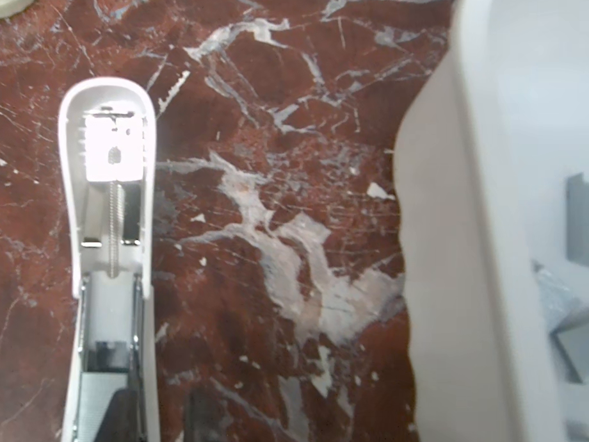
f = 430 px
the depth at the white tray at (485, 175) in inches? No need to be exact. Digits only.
4
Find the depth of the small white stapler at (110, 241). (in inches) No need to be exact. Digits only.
5
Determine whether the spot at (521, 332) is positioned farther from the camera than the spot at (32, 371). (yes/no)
No
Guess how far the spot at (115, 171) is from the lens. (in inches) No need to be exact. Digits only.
4
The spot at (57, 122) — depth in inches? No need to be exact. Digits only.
6
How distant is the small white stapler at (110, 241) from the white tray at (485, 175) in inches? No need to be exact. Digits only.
4
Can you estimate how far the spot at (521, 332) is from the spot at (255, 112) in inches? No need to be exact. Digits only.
4
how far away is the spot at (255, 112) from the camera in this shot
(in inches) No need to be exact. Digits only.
6
